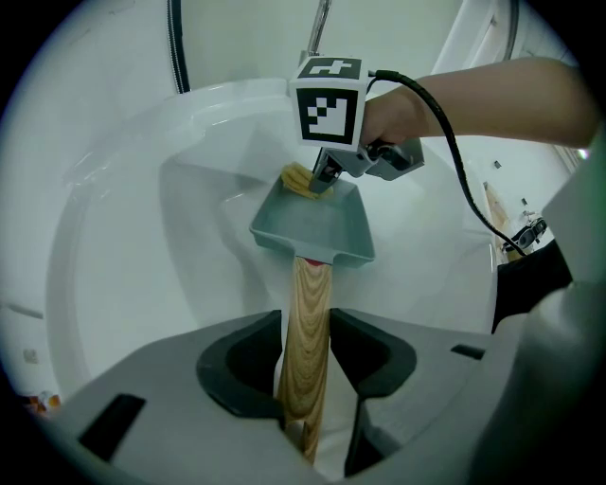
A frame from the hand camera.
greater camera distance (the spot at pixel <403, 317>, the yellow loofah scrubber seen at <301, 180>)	yellow loofah scrubber seen at <301, 180>
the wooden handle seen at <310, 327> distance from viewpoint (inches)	3.5
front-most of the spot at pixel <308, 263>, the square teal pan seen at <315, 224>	spot at pixel <308, 263>
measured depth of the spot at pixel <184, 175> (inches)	6.4
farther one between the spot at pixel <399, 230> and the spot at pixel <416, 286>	spot at pixel <399, 230>
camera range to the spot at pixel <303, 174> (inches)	9.7
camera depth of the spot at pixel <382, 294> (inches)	7.9
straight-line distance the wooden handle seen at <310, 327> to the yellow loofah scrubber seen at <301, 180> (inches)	9.3
